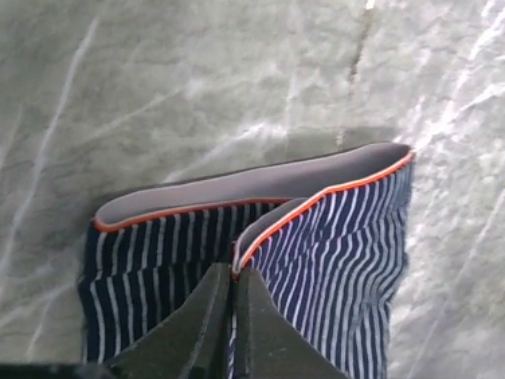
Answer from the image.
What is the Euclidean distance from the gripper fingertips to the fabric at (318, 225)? 90 millimetres
